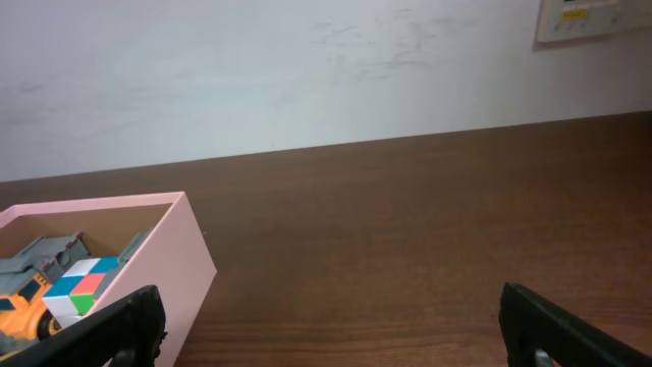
Q: how far are the fingertips from the multicoloured puzzle cube seen at (68, 299)? 11.7 inches
Determine whether the toy truck seen at (31, 271) is positioned to the right of the gripper in the frame. No
What is the remaining forward travel for the fingers to reach the toy truck seen at (31, 271)? 6.2 inches
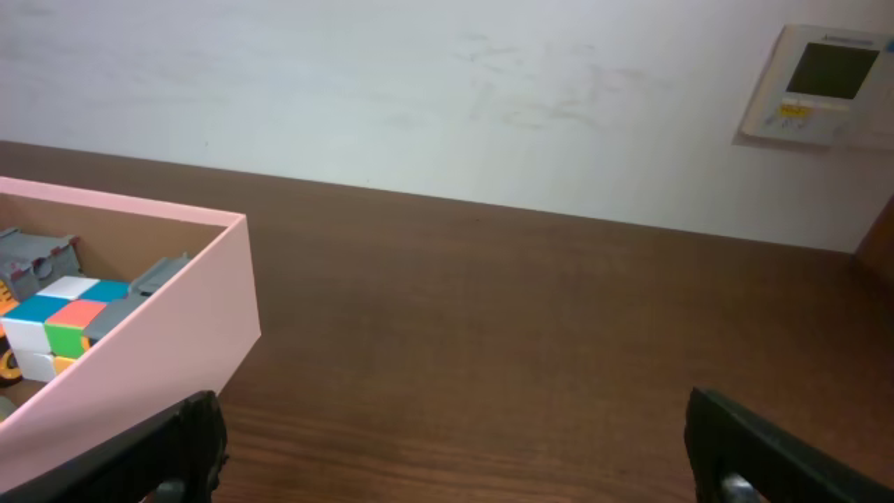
Q: how far are the fingertips from the multicoloured puzzle cube seen at (45, 323)? 11.4 inches
